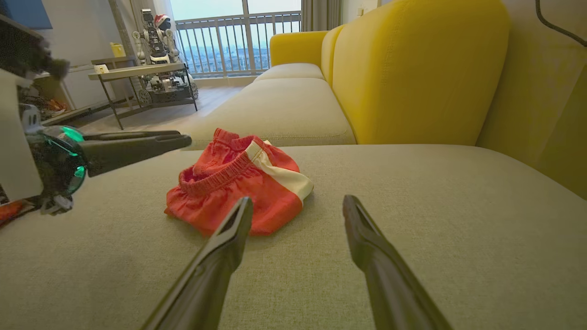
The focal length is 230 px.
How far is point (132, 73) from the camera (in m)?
1.823
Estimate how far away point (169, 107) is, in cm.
260.9
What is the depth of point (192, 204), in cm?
25.8
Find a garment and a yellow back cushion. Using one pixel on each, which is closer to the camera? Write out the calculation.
Garment: at (238, 178), depth ≈ 26.2 cm
Yellow back cushion: at (412, 68), depth ≈ 52.8 cm
Compare the depths: 26.2 < 52.8
Answer: garment
